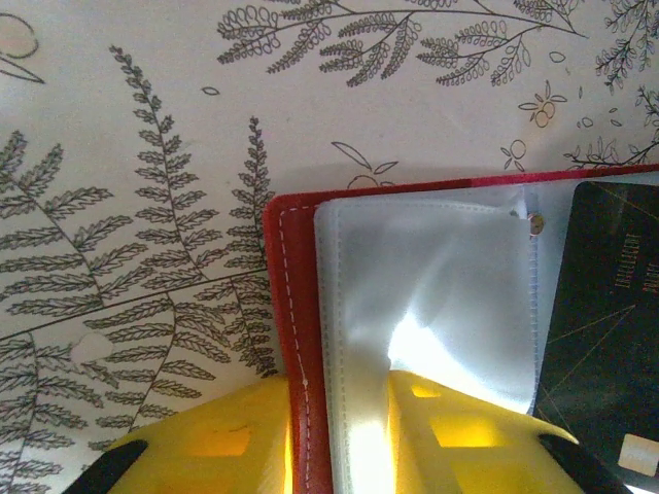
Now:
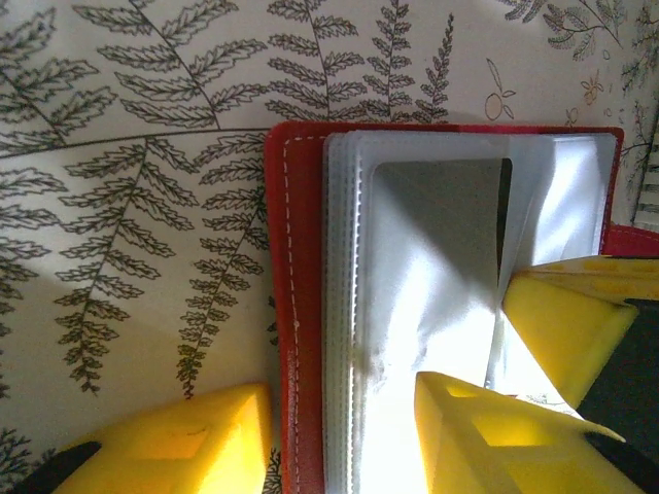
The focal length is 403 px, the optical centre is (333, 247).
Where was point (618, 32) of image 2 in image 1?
[571, 21]
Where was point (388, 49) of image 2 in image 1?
[166, 193]
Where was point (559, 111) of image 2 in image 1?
[488, 154]
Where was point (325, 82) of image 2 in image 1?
[85, 260]
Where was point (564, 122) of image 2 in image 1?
[502, 163]
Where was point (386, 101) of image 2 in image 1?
[181, 247]
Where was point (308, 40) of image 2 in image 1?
[46, 228]
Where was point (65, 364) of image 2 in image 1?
out of view
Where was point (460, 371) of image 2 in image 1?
out of view
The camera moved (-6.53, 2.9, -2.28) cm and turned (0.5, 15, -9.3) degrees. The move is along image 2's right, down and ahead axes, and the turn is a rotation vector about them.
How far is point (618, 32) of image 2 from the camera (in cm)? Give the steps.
Same point in image 1: (571, 21)
Lens distortion: small
Without the rotation = (571, 21) rotated by (-0.5, -15, 9.3) degrees = (473, 80)
Shift in x = 473 − 618 = -145 px
Pixels from centre = 473 − 333 = 140 px
Depth = (focal length × move right − pixels from centre × move ahead) / shift = (403 × (-6.53) − 140 × (-2.28)) / (-145) = (-2631.59 − (-319.2)) / (-145) = -2312.39 / (-145) = 15.9 cm
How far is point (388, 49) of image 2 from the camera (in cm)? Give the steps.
Same point in image 1: (166, 193)
Lens distortion: small
Without the rotation = (166, 193) rotated by (-0.5, -15, 9.3) degrees = (38, 148)
Shift in x = 38 − 388 = -350 px
Pixels from centre = 38 − 333 = -295 px
Depth = (focal length × move right − pixels from centre × move ahead) / shift = (403 × (-6.53) − (-295) × (-2.28)) / (-350) = (-2631.59 − 672.6) / (-350) = -3304.19 / (-350) = 9.4 cm
